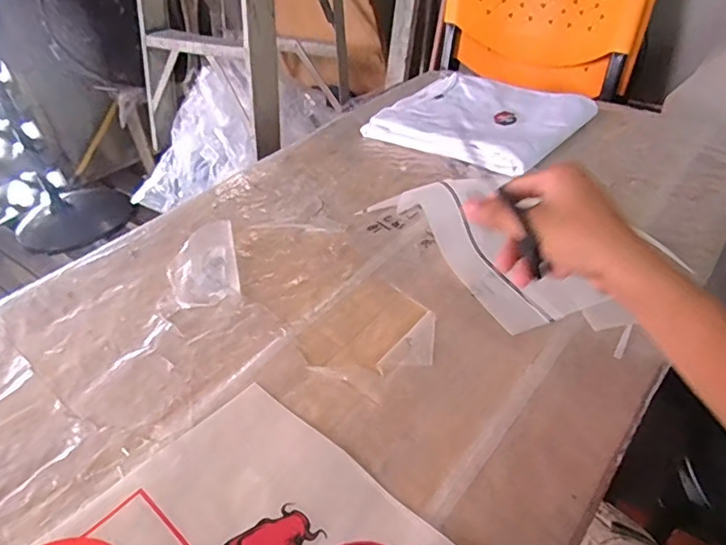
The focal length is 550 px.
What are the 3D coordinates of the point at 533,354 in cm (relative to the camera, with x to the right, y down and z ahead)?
(14.4, 6.9, 44.7)

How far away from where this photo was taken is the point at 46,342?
1.704 feet

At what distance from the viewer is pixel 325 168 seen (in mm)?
734

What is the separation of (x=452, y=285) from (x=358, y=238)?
0.13 metres

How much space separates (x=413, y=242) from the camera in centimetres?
58.8

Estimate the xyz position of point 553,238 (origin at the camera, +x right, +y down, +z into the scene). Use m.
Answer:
(0.131, -0.023, 0.366)

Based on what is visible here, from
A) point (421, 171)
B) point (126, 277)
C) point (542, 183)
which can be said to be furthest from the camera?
point (421, 171)

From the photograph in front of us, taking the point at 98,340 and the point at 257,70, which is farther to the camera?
the point at 257,70

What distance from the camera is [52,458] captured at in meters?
0.42

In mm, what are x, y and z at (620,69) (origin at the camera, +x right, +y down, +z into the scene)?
(561, -441, 1170)

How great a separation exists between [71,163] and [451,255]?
221.5 cm

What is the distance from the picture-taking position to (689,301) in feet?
1.07

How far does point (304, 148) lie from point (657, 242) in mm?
472

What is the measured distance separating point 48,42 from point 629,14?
6.116 feet

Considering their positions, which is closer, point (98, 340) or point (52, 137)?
point (98, 340)

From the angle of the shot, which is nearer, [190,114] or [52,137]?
[190,114]

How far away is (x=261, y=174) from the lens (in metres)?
0.72

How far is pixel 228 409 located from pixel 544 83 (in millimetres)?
1198

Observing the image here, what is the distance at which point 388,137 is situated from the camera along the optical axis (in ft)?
2.52

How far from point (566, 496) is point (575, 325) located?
16.7 centimetres

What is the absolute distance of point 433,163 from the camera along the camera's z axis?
711 millimetres

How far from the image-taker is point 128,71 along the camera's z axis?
2.37 meters

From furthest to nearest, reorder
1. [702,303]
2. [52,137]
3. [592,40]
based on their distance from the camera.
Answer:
1. [52,137]
2. [592,40]
3. [702,303]
